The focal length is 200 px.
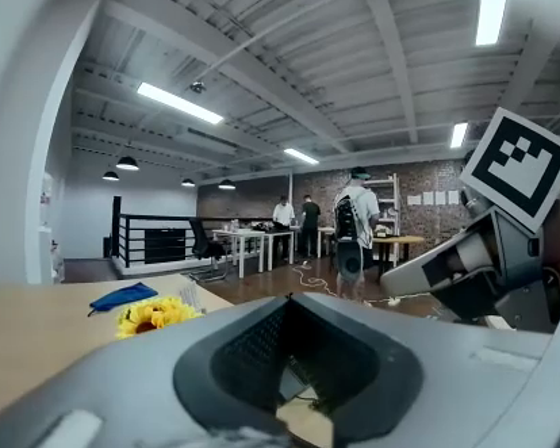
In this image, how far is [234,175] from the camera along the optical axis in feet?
18.71

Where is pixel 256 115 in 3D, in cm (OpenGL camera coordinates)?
(-46.4, 205.0, -350.0)

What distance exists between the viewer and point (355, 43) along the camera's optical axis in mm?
1619

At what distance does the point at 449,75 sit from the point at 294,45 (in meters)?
2.15

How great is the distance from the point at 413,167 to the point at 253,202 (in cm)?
425.5

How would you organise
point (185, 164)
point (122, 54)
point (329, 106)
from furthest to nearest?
point (185, 164), point (329, 106), point (122, 54)

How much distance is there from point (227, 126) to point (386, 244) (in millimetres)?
3858

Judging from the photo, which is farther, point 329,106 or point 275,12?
point 329,106

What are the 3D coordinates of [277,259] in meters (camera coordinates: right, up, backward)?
(-0.048, -0.829, -4.804)

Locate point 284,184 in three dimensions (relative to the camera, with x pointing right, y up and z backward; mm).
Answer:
(131, 1093, -5572)

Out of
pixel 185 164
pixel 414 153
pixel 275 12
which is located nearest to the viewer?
pixel 275 12

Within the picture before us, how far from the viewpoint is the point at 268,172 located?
18.586 feet

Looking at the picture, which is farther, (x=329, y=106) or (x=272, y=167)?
(x=272, y=167)

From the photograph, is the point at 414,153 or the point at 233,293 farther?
the point at 414,153

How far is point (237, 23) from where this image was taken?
1.40 metres

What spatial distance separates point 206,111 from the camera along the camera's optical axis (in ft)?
7.47

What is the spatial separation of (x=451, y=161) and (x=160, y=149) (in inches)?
271.01

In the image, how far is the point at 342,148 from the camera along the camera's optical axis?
13.886 ft

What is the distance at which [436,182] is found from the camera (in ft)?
12.47

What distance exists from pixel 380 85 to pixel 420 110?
114.1 cm

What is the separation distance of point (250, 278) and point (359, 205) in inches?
88.60

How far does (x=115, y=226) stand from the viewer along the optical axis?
338.3cm

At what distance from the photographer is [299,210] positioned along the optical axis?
5.70 meters
